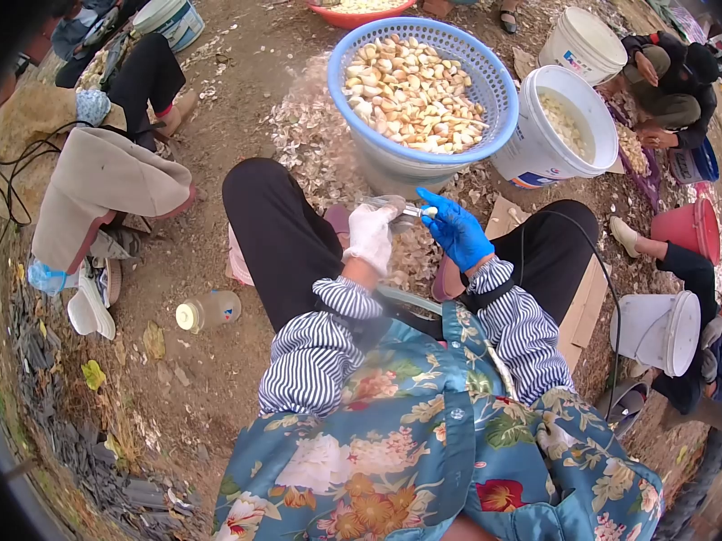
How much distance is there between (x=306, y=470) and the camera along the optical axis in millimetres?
175

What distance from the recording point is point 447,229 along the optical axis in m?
0.44

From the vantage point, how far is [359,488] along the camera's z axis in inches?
6.21

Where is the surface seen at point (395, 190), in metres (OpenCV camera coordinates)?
(0.085, -0.201, 0.673)

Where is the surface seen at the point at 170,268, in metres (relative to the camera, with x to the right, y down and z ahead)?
(-0.688, -0.013, 0.833)

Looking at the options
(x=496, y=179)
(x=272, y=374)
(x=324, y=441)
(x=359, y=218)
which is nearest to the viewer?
(x=324, y=441)

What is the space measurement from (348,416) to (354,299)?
16.4cm

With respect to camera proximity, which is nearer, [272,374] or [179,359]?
[272,374]

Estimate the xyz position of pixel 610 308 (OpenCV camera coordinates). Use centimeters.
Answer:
(102.5, 15.0, 79.1)

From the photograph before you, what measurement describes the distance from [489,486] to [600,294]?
1.04 m

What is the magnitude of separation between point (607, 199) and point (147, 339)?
194.8 cm

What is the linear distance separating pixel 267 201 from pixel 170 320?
2.493 feet

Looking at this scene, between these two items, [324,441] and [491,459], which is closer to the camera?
[491,459]

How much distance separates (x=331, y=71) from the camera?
1.256 ft

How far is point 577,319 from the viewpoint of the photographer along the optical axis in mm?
781

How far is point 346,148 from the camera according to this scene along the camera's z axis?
2.576 feet

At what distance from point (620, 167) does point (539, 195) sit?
593mm

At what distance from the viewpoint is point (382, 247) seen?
0.40 metres

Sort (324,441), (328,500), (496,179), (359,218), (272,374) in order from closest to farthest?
(328,500) → (324,441) → (272,374) → (359,218) → (496,179)

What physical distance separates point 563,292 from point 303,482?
0.49m

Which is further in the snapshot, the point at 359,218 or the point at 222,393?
the point at 222,393

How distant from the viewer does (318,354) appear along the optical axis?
34.5 centimetres

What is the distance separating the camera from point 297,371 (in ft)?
1.08
